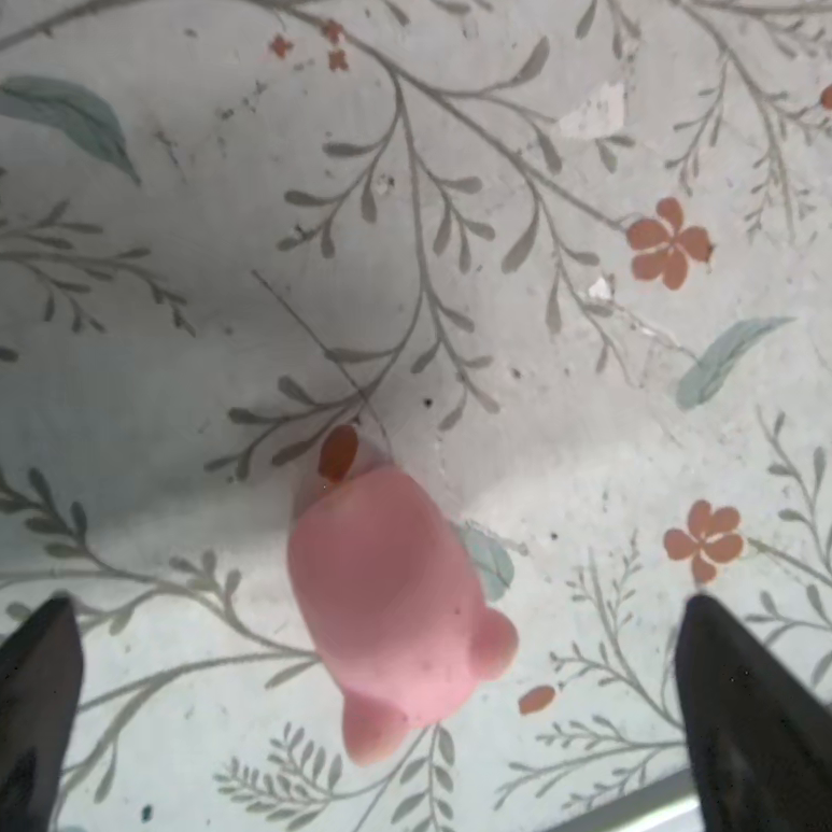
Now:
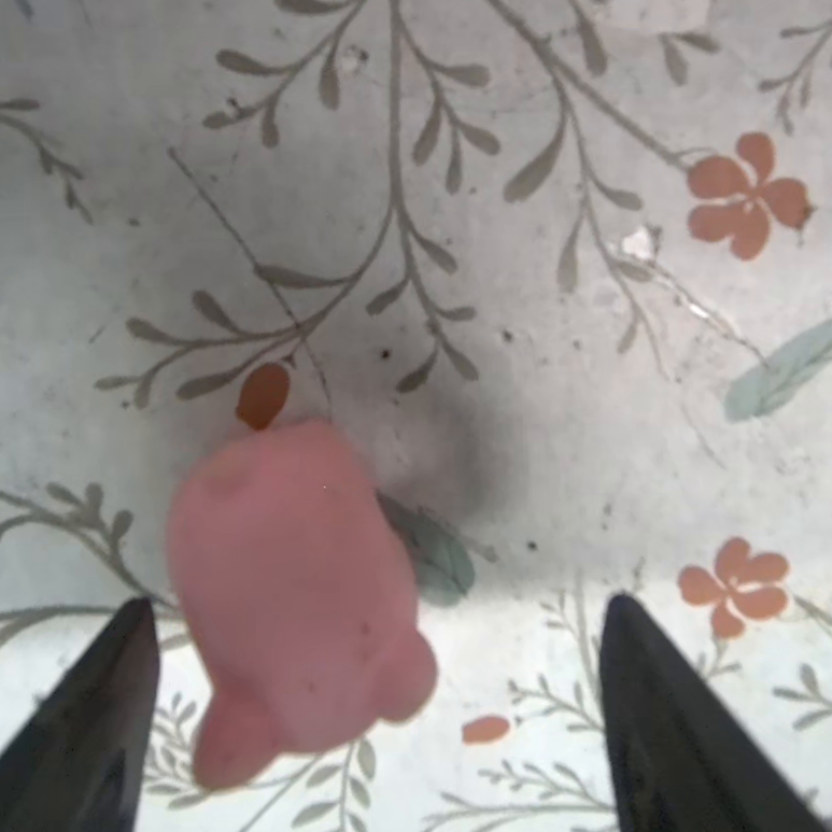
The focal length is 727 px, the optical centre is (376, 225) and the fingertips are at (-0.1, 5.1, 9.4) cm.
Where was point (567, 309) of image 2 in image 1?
[557, 346]
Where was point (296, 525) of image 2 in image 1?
[396, 546]
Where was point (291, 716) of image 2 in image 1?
[413, 696]
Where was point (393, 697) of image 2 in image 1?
[489, 661]
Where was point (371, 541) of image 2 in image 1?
[451, 548]
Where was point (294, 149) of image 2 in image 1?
[346, 256]
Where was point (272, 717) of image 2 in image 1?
[399, 694]
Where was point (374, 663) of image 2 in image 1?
[469, 636]
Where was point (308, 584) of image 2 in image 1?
[414, 582]
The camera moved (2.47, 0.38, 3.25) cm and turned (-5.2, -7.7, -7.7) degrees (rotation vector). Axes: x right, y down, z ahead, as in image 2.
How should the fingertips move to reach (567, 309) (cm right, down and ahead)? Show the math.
Match in image 1: (557, 346)
Lens distortion: small
Without the rotation = (557, 346) rotated by (5.2, 7.7, 7.7) degrees = (647, 313)
Parallax in x = 647 - 567 = 80 px
Pixels from centre = 647 - 376 = 271 px
Depth = (focal length × move right - pixels from centre × move ahead) / parallax = (727 × 2.47 - 271 × 3.25) / 80 = (1795.69 - 880.75) / 80 = 914.94 / 80 = 11.4 cm
Right of the camera = (x - centre x) × depth / focal length = (567 - 376) × 11.4 / 727 = 3.0 cm
Down from the camera = (y - centre y) × depth / focal length = (309 - 225) × 11.4 / 727 = 1.3 cm
Offset = (right, down, depth) - fingertips = (3.0, 1.3, 11.4) - (-0.1, 5.1, 9.4) = (3.1, -3.8, 2.0) cm
Is that point where the fingertips would close? no
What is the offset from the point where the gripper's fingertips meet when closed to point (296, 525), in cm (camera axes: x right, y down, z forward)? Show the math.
Match in image 1: (396, 546)
Lens distortion: small
Without the rotation = (396, 546) rotated by (5.2, 7.7, 7.7) degrees = (454, 479)
Parallax in x = 454 - 296 = 158 px
Pixels from centre = 454 - 376 = 78 px
Depth = (focal length × move right - pixels from centre × move ahead) / parallax = (727 × 2.47 - 78 × 3.25) / 158 = (1795.69 - 253.5) / 158 = 1542.19 / 158 = 9.8 cm
Right of the camera ≈ -1.1 cm
Down from the camera ≈ 3.8 cm
Offset = (right, down, depth) - fingertips = (-1.1, 3.8, 9.8) - (-0.1, 5.1, 9.4) = (-1.0, -1.3, 0.4) cm
Is that point where the fingertips would close? maybe
